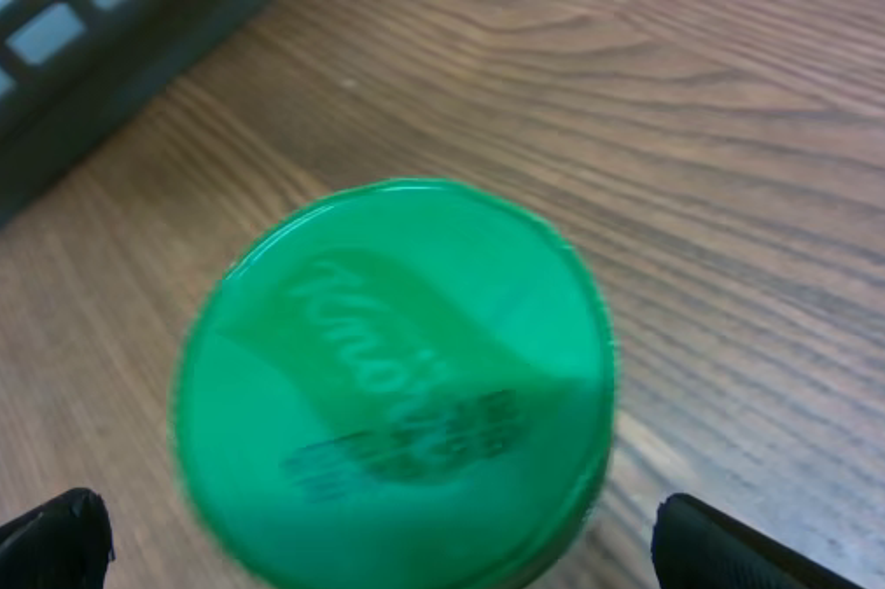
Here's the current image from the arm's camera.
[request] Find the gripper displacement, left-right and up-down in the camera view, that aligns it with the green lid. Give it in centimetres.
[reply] right 0.2 cm and up 2.9 cm
